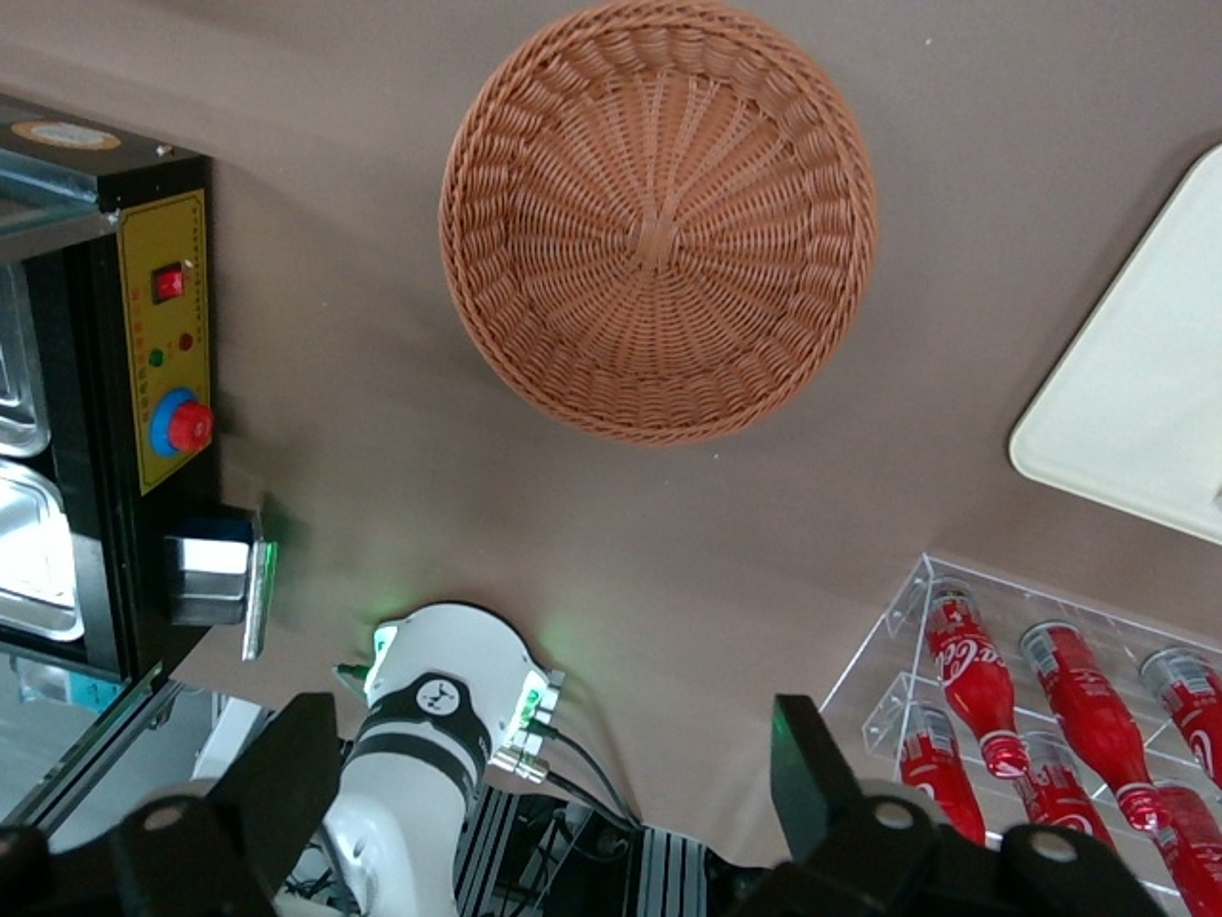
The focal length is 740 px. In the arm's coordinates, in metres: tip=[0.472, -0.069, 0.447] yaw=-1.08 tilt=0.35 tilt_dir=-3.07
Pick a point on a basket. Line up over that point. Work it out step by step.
Basket: pixel (659, 190)
Going straight down, the gripper lands at: (681, 266)
Error right in the picture ≈ -0.017 m
Error up in the picture ≈ 0.053 m
Picture right, in the arm's axes = (cos(yaw), sin(yaw)) = (cos(-1.08), sin(-1.08)) = (0.471, -0.882)
Picture up, in the arm's axes = (-sin(yaw), cos(yaw)) = (0.882, 0.471)
Move = error right · picture right + error up · picture up = -0.017 · (0.471, -0.882) + 0.053 · (0.882, 0.471) = (0.039, 0.040) m
Goal = tip + move = (0.472, -0.069) + (0.039, 0.040) = (0.511, -0.029) m
Length of the move = √(0.039² + 0.040²) = 0.056 m
Lined up before moving (within 0.02 m)? 0.056 ≥ 0.02, so no
